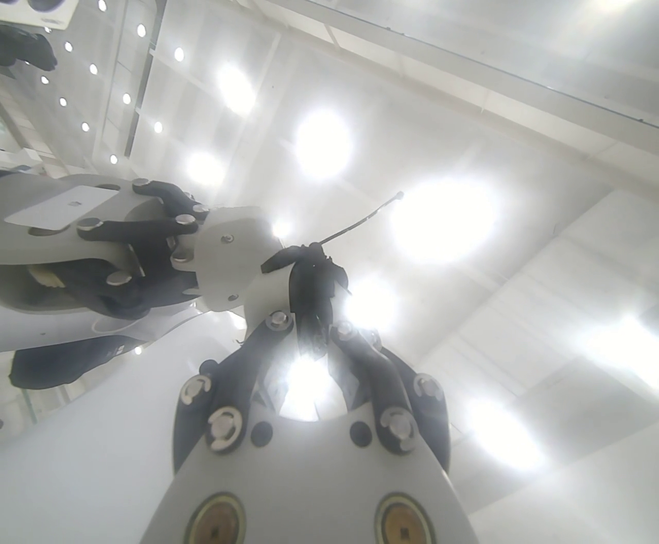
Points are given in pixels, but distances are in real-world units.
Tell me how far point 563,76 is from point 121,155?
29.342ft

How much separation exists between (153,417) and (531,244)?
5.848m

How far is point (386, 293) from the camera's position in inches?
214.20

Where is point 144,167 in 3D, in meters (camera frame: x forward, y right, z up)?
(6.013, -4.518, 2.684)

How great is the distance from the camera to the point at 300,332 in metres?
0.107

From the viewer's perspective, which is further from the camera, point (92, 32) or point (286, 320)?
point (92, 32)

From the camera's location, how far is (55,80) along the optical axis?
5.552 meters

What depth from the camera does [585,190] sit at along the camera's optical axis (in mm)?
3890

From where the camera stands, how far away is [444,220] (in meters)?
4.793

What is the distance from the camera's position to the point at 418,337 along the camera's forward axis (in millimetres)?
5467

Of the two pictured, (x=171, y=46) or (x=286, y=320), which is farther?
(x=171, y=46)

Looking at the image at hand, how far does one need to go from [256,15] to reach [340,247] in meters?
5.339

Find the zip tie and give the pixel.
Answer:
(361, 221)

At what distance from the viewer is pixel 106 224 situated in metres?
0.092

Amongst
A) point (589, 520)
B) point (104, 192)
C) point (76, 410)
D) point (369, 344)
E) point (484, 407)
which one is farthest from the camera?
point (484, 407)

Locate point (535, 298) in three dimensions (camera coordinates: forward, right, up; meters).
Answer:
(4.364, 4.159, -0.527)

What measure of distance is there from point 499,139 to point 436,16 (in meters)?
2.228

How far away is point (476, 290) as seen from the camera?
4961mm
